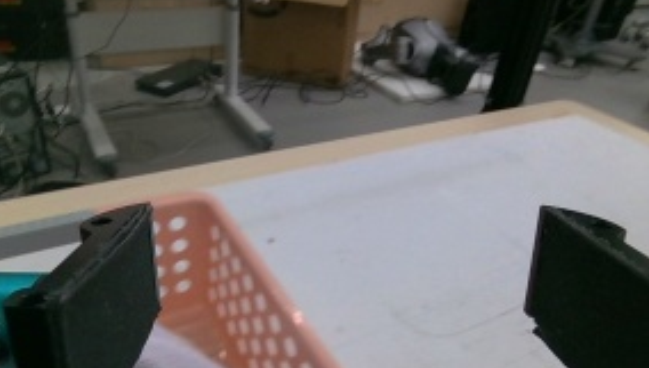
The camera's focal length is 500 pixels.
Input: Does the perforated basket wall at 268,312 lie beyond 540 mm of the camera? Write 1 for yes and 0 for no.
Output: 0
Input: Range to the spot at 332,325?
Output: 323 mm.
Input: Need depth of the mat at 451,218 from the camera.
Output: 450 mm.
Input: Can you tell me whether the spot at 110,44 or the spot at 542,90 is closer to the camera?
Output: The spot at 110,44.
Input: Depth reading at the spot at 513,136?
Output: 620 mm.
